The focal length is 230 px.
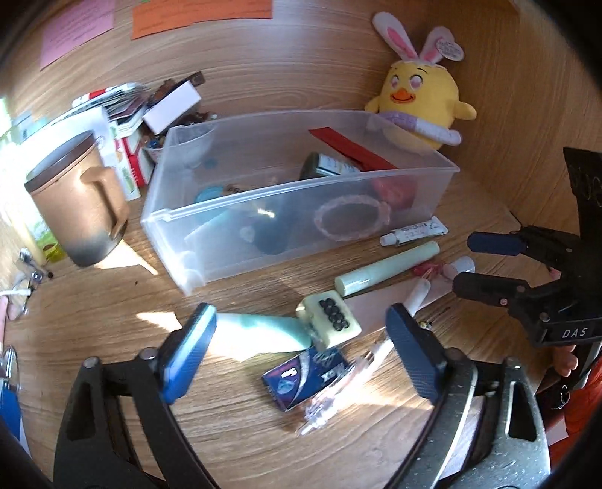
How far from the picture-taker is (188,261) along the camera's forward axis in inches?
5.47

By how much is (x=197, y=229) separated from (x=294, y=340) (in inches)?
3.43

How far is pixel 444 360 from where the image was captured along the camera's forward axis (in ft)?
0.205

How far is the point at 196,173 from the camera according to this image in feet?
0.819

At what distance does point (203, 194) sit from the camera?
0.678 ft

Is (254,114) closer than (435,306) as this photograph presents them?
No

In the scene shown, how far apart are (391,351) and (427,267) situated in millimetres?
78

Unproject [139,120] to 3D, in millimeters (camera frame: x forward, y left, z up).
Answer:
(204, 199, 152)

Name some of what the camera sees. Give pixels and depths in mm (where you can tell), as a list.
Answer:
- blue packet (307,378): 119 mm
- mahjong tile (331,320): 127 mm
- brown mug (81,203)
- clear syringe (339,391)

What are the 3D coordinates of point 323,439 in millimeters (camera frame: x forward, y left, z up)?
(98, -13, -112)

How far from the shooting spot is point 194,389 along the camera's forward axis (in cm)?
11.3

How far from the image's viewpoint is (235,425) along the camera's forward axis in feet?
0.331

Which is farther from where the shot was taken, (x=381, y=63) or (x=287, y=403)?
(x=381, y=63)

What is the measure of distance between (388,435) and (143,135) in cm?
38.7

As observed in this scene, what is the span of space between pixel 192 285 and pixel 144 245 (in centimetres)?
8.3

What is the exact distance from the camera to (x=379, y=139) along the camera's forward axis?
27.1 cm

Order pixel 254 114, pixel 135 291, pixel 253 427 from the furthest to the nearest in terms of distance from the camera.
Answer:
pixel 254 114, pixel 135 291, pixel 253 427

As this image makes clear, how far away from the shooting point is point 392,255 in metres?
0.182
